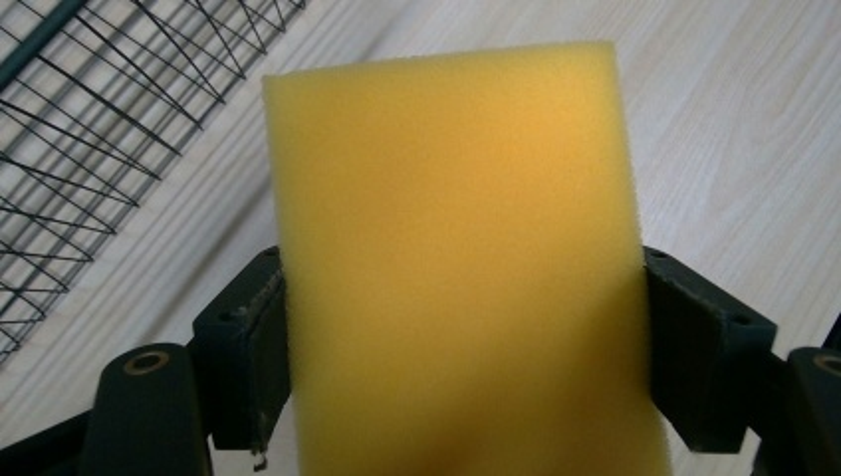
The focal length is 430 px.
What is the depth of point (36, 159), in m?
0.17
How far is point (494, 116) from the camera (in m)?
0.07
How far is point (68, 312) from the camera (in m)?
0.16
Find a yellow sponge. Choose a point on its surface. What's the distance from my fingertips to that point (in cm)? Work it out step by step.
Where the fingertips would meet: pixel (457, 266), depth ≈ 11.4 cm
Yellow sponge: pixel (463, 252), depth ≈ 7.6 cm
Ahead = object depth - fingertip depth = 7.6 - 11.4 = -3.8 cm
Right of the fingertips ≈ -0.2 cm
Down from the fingertips ≈ -0.5 cm
Total distance = sqrt(ahead^2 + right^2 + down^2) = sqrt((-3.8)^2 + (-0.2)^2 + (-0.5)^2) = 3.8 cm
